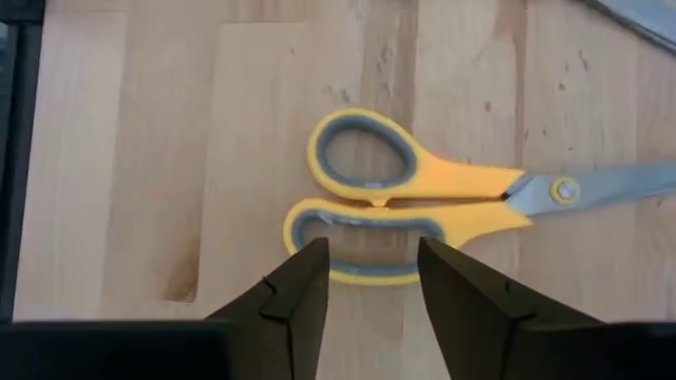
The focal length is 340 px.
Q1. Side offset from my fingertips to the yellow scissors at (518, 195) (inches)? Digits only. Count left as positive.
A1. -2.4

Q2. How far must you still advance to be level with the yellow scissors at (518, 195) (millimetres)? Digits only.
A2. 32

